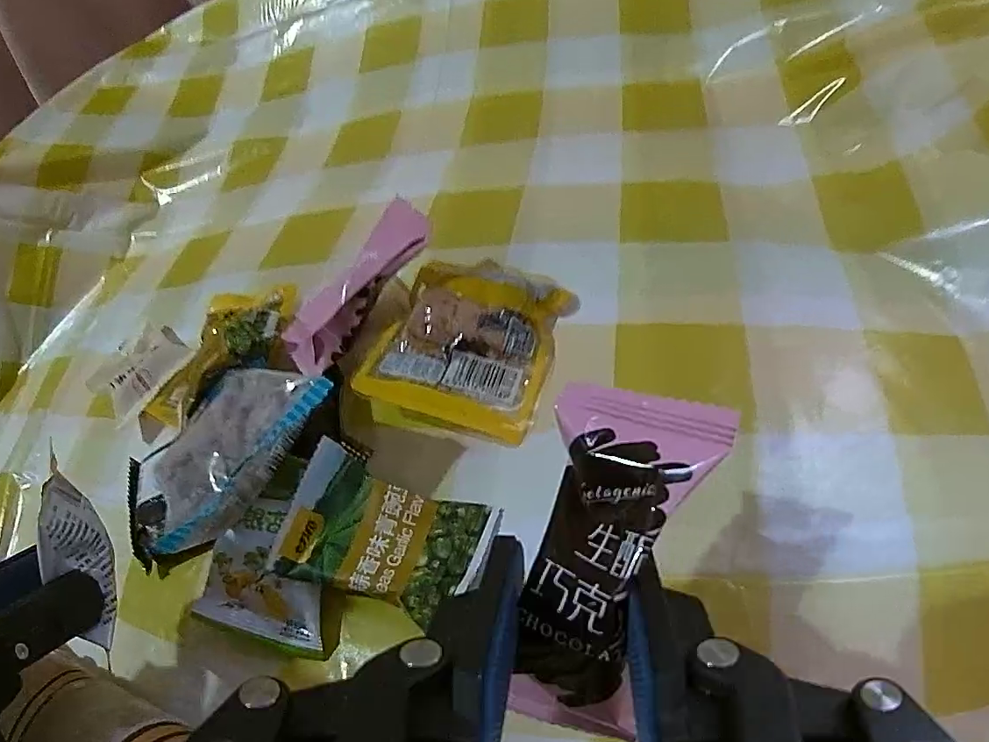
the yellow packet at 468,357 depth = 218 mm.
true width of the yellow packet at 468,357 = 70 mm.
